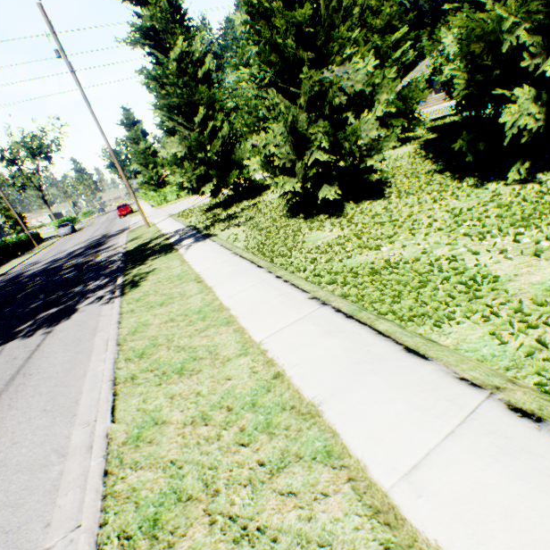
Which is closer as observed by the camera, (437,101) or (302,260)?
(302,260)

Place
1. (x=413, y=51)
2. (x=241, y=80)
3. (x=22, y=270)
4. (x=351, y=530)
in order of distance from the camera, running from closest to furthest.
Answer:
(x=351, y=530) → (x=22, y=270) → (x=413, y=51) → (x=241, y=80)

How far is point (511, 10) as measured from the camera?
4.56 metres

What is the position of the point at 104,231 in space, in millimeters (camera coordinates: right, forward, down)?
(-16267, 27196, -4153)

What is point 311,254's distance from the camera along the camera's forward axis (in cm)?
617

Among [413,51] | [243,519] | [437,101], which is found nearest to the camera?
[243,519]

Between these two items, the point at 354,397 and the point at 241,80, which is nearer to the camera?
the point at 354,397

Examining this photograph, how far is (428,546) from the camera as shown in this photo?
64.6 inches

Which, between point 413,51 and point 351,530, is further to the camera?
point 413,51

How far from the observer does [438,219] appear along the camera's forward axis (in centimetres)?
601

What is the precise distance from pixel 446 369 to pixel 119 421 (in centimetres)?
353

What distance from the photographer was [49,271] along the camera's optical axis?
606 inches

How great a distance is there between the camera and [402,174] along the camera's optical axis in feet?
34.7

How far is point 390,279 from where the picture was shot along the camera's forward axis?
434cm

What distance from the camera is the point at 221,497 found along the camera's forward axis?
2.21 meters

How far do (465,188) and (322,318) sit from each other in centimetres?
578

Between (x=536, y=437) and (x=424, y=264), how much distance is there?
2.95 metres

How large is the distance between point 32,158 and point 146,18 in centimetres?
6142

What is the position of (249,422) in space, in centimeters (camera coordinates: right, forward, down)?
(-25, 275, 141)

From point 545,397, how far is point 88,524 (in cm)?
375

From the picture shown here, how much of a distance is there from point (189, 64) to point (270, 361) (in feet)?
50.4

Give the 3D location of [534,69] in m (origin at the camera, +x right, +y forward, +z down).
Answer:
(5.00, 5.49, -3.97)

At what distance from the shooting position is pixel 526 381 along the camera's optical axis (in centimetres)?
241
